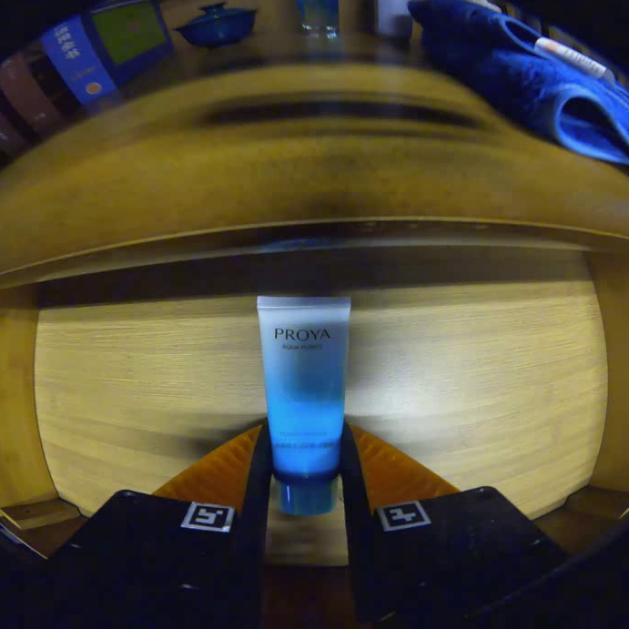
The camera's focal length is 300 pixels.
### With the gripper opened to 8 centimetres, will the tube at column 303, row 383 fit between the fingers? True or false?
True

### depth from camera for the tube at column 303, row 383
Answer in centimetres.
Its depth is about 10.9 centimetres.

